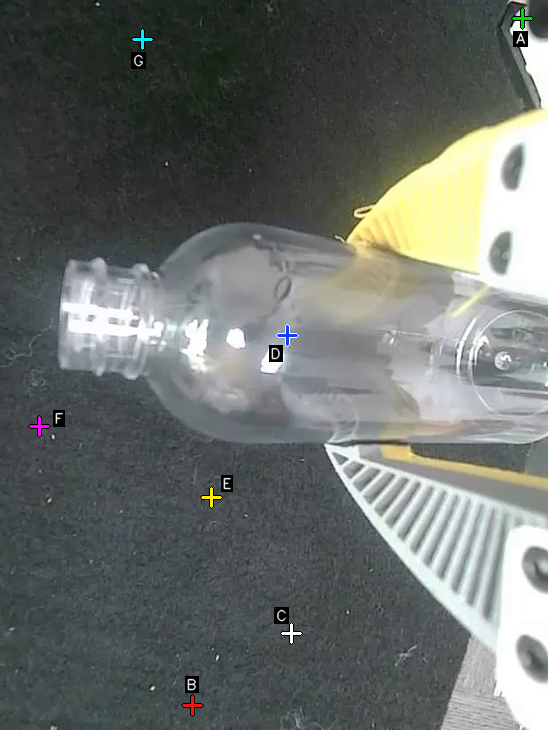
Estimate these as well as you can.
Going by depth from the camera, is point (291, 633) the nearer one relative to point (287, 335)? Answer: No.
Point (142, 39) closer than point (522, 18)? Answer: Yes.
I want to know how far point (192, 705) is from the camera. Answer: 17.6cm.
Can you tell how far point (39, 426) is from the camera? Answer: 15.2cm.
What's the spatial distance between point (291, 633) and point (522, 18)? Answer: 24.7cm.
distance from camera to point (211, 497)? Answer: 17.2cm.
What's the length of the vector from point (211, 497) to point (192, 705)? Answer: 7.1cm.
